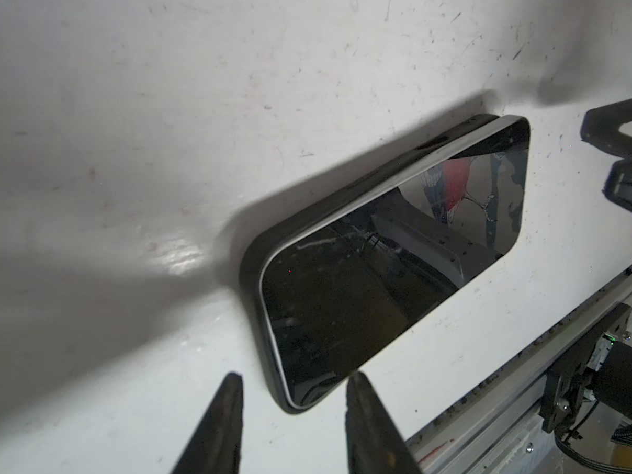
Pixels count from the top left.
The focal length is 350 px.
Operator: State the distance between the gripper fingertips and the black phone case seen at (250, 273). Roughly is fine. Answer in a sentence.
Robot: The distance from the fingertips to the black phone case seen at (250, 273) is 3 cm.
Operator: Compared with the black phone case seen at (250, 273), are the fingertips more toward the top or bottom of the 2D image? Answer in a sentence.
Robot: The fingertips are nearer the bottom of the 2D image than the black phone case seen at (250, 273).
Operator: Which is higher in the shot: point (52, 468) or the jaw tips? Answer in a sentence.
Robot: The jaw tips are higher in the shot.
